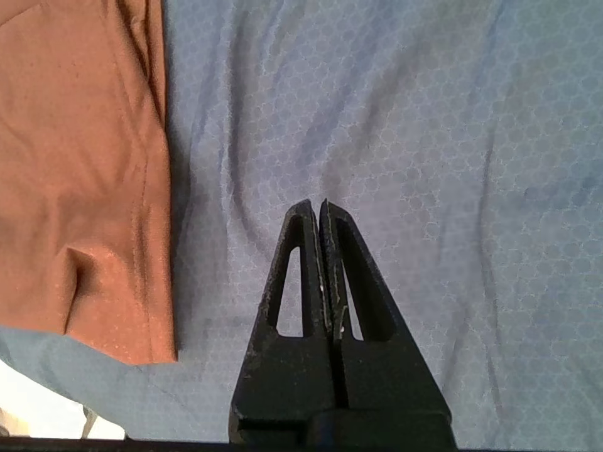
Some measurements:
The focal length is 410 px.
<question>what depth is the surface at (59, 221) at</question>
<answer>28.4 centimeters.</answer>
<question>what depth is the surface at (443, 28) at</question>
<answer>18.9 centimeters.</answer>
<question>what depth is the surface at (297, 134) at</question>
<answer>22.2 centimeters.</answer>
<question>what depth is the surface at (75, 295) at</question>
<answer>28.1 centimeters.</answer>
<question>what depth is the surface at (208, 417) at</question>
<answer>27.4 centimeters.</answer>
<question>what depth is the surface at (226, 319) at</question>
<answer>25.5 centimeters.</answer>
